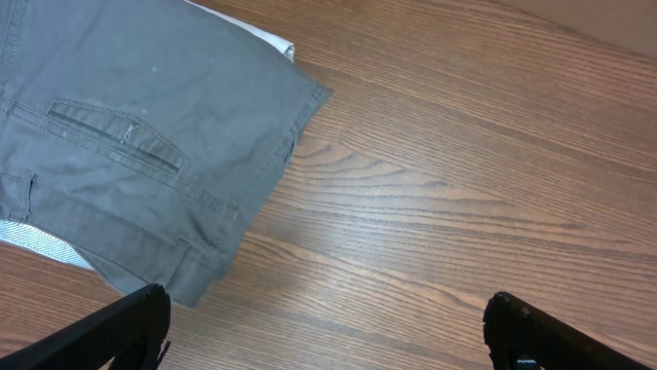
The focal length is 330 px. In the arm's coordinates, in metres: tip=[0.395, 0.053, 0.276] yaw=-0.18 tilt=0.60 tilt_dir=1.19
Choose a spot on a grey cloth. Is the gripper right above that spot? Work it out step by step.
Grey cloth: pixel (154, 121)
Where the gripper would land: (294, 247)
Error right in the image ≈ -0.134 m
Error up in the image ≈ 0.119 m
Image right, in the arm's axes = (cos(yaw), sin(yaw)) = (cos(-0.18), sin(-0.18)) = (0.984, -0.179)
Image up, in the arm's axes = (-sin(yaw), cos(yaw)) = (0.179, 0.984)
Move = error right · image right + error up · image up = -0.134 · (0.984, -0.179) + 0.119 · (0.179, 0.984) = (-0.111, 0.141) m
Target = tip + move = (0.395, 0.053) + (-0.111, 0.141) = (0.284, 0.194) m
Distance to move = √((-0.111)² + 0.141²) = 0.179 m
Lined up (within 0.02 m)? 0.179 ≥ 0.02, so no
